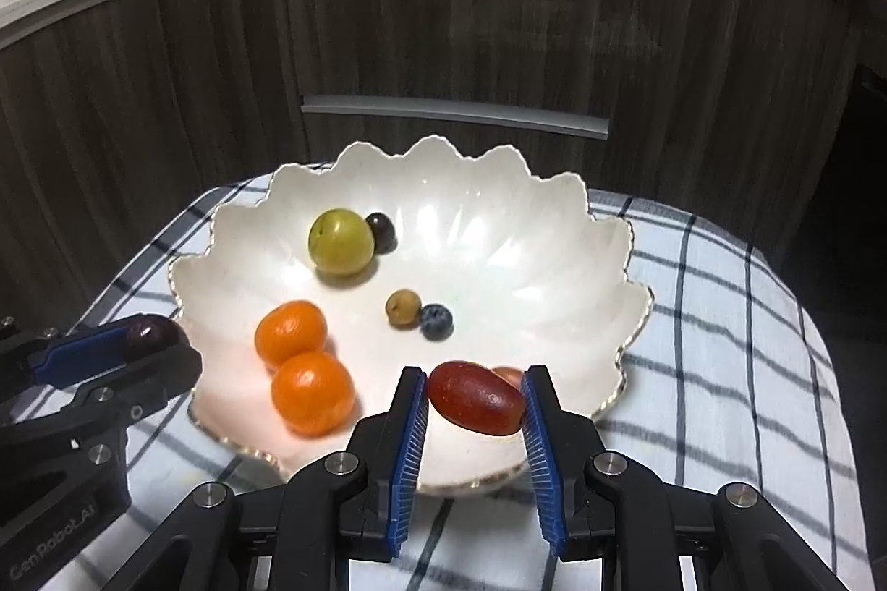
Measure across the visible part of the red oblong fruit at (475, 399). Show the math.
Physical span: about 1.8 cm
Endpoints: (471, 431), (480, 364)
Span in pixels = sqrt((480 - 471)^2 + (431 - 364)^2) = 68 px
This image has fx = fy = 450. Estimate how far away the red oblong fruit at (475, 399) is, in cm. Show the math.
Depth = focal length * physical span / span in pixels = 450 * 1.8 / 68 = 11.9 cm
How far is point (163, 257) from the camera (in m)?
0.331
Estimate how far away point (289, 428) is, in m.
0.212
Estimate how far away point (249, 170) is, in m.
0.937
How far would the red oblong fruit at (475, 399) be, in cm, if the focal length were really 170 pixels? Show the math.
Depth = focal length * physical span / span in pixels = 170 * 1.8 / 68 = 4.5 cm
